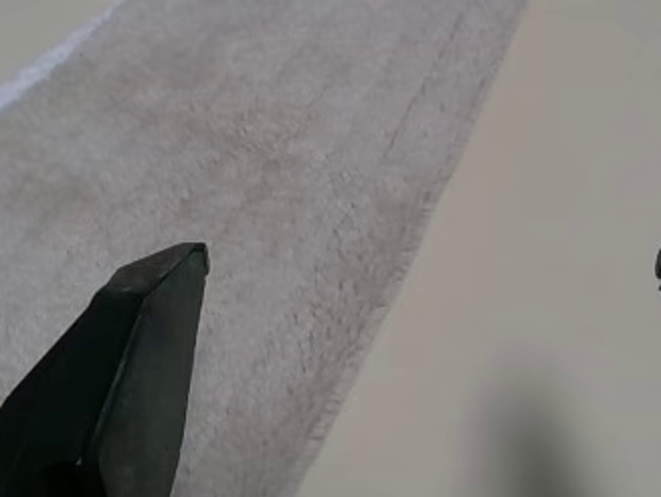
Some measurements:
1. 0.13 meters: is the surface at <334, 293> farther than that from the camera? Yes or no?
yes
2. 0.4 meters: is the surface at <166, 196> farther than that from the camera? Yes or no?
no
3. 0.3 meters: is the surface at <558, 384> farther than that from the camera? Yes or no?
no
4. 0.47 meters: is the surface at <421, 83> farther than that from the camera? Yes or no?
no
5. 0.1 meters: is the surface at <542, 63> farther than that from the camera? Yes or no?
yes
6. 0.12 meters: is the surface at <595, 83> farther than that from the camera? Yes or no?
yes
